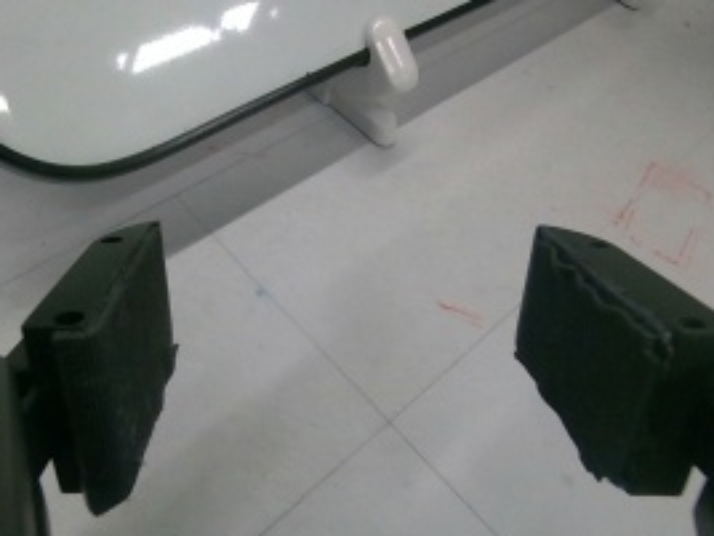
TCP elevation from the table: 5 cm
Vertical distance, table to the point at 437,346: 0 cm
